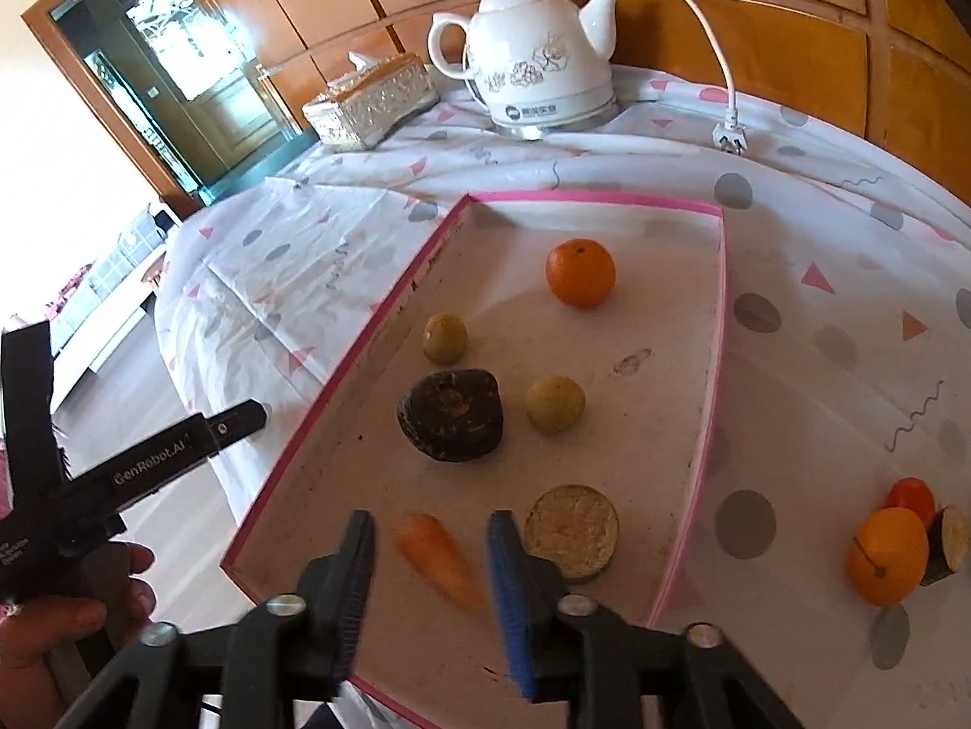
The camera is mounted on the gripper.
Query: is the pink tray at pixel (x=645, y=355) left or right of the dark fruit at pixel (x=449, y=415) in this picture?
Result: Right
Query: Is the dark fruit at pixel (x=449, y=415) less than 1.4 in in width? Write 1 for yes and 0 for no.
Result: 0
